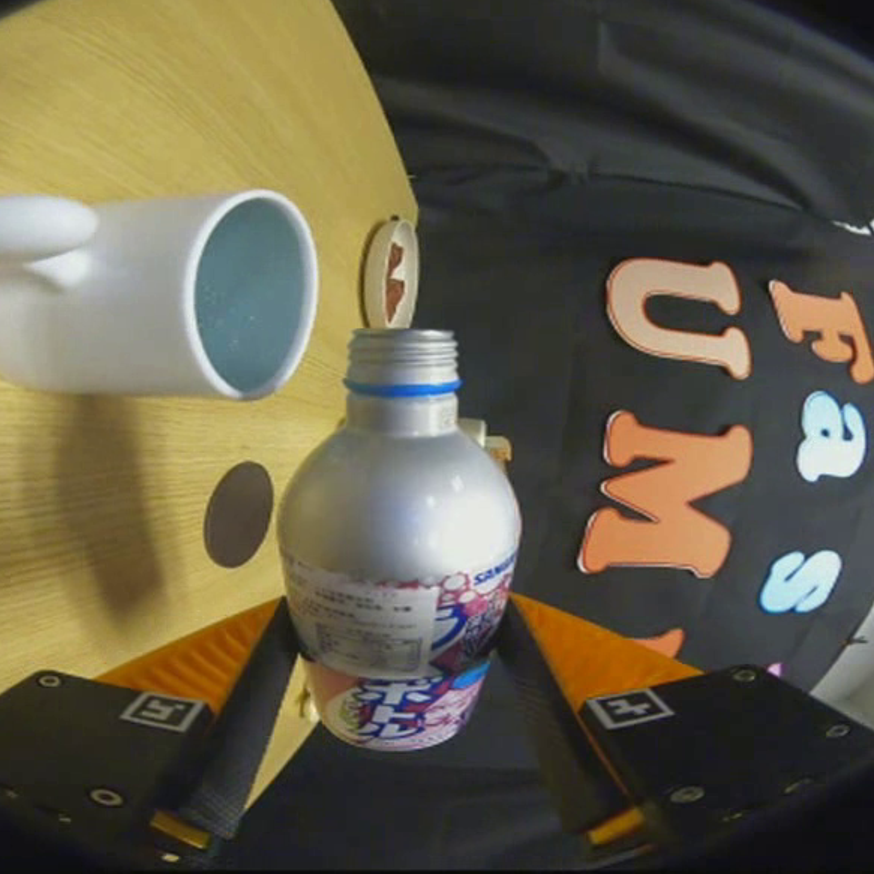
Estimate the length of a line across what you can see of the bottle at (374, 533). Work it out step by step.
Real size ≈ 6.2 cm
Edge pixels: (277, 514), (514, 562)
Size in the image = √((514 - 277)² + (562 - 514)²) = 242 px
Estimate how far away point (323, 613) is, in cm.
11.6
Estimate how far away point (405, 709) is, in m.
0.121
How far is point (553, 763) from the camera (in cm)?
7.3
